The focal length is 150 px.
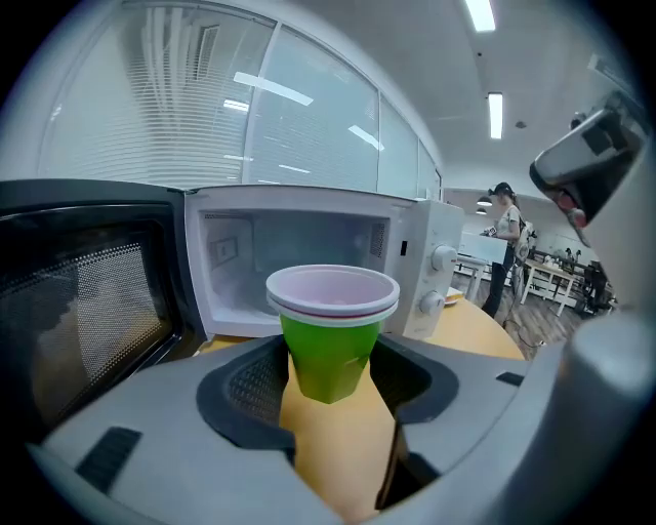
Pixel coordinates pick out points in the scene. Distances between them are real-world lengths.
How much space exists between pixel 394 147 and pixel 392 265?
73.07 inches

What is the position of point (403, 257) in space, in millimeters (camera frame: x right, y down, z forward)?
(124, -5, 237)

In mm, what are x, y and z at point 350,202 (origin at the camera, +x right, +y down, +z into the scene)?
(32, -81, 205)

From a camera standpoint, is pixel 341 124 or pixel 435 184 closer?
pixel 341 124

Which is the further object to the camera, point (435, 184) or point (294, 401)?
point (435, 184)

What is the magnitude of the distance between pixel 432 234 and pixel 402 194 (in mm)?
1887

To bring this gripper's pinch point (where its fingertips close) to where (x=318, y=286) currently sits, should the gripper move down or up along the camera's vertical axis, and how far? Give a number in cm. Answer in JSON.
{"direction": "up", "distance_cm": 3.6}

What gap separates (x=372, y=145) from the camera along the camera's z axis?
117.9 centimetres

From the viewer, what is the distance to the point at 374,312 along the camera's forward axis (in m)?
0.062

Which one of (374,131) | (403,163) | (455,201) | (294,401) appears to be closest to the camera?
(294,401)

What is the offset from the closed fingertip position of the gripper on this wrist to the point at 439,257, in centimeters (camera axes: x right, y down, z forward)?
(16.0, -5.8, 9.3)

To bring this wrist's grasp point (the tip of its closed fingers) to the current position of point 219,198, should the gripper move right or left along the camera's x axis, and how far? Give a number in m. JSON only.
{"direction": "left", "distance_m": 0.153}

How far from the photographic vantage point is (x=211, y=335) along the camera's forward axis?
0.749 feet

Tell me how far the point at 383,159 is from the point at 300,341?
5.717 ft

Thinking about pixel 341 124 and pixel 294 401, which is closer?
pixel 294 401

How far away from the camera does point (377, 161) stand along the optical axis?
1.272 m

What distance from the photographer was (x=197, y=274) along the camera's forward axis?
19.6 centimetres

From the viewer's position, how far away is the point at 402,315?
24.8 centimetres

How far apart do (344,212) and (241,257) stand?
317 mm

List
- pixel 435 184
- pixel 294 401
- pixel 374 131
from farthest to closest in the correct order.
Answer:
pixel 435 184 > pixel 374 131 > pixel 294 401

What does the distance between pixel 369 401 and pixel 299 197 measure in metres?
0.284

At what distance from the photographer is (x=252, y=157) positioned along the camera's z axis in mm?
626

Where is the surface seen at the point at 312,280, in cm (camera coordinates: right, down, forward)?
(-1.0, 1.3, 10.1)

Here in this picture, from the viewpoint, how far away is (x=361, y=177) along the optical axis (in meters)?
1.162

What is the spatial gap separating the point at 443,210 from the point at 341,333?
0.240 metres

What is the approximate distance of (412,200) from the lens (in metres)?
0.213

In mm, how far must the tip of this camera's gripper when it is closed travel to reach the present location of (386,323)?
211
